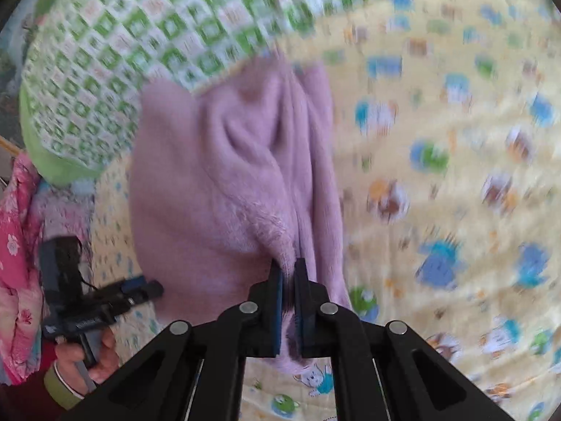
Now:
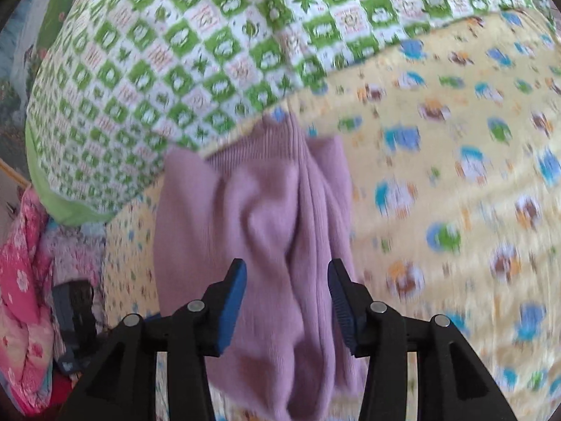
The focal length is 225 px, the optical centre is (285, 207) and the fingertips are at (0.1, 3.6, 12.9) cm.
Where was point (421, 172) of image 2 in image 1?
[403, 95]
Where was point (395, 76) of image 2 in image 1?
[382, 20]
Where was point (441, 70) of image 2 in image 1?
[429, 19]
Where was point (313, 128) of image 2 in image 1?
[298, 63]
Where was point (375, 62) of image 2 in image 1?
[364, 10]
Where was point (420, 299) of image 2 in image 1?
[405, 224]
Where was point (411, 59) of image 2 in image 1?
[399, 10]
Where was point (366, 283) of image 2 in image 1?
[346, 203]
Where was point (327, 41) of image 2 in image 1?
out of view
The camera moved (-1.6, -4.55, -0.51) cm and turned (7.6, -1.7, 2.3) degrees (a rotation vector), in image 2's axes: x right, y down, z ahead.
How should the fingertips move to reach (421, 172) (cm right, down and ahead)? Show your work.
In image 1: (403, 95)
Lens distortion: too large to triangulate
Depth ≈ 16.1 cm
Right of the camera ≈ 11.2 cm
Down from the camera ≈ -2.9 cm
From the fingertips = (right, down, depth) - fingertips = (11.2, -2.9, 16.1) - (0.1, 3.6, 12.9) = (11.1, -6.5, 3.2) cm
Would closing now pinch that exact spot? no
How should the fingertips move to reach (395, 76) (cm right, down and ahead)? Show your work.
In image 1: (382, 20)
Lens distortion: too large to triangulate
Depth ≈ 20.0 cm
Right of the camera ≈ 12.4 cm
Down from the camera ≈ -14.8 cm
From the fingertips = (right, down, depth) - fingertips = (12.4, -14.8, 20.0) - (0.1, 3.6, 12.9) = (12.3, -18.4, 7.1) cm
Would closing now pinch that exact spot? no
